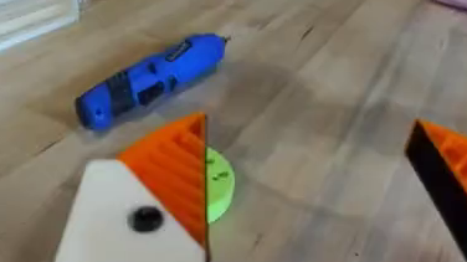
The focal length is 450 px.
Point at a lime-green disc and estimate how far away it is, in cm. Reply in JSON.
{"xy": [220, 173], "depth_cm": 38.9}
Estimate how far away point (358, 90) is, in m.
0.556
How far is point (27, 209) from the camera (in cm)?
37.3
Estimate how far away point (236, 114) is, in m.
0.498
